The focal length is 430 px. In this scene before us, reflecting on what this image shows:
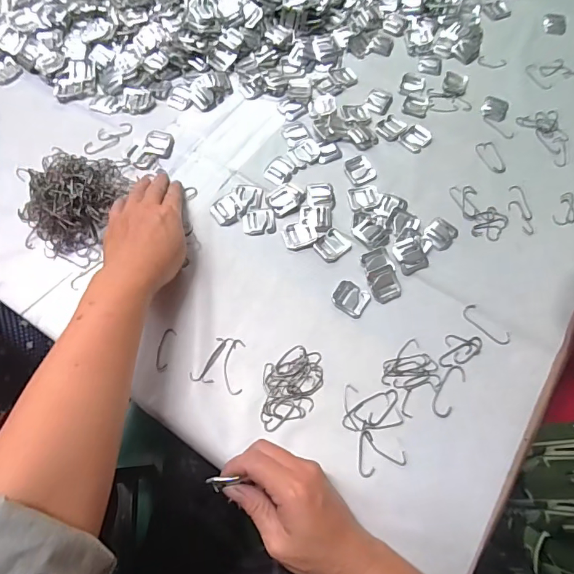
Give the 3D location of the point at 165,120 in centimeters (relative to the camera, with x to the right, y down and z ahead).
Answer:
(-14.9, -20.6, 52.8)

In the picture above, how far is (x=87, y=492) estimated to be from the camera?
26.4cm

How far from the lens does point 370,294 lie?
433 mm

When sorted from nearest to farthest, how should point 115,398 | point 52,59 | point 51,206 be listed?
point 115,398, point 51,206, point 52,59

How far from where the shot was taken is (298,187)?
488 millimetres

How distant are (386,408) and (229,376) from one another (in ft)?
0.49

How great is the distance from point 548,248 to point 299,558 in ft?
1.28

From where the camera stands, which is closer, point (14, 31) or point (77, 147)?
point (77, 147)

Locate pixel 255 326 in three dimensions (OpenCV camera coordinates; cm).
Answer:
(-3.1, 3.9, 42.1)

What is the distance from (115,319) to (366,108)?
398 millimetres

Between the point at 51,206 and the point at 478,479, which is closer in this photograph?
the point at 478,479

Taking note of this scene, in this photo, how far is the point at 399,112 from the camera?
1.750ft

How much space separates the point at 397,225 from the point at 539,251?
0.15 metres

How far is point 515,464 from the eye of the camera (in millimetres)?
371

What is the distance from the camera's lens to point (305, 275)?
0.44 metres

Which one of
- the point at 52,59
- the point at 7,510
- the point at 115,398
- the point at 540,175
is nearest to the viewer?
the point at 7,510

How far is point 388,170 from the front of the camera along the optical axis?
500 mm

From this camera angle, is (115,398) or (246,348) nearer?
(115,398)

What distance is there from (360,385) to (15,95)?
553 millimetres

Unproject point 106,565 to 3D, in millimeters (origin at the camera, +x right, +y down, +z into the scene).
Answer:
(-108, 167, 256)

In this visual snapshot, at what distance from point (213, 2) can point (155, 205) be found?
13.13 inches

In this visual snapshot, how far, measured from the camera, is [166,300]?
0.43m

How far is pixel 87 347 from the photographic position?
307 millimetres
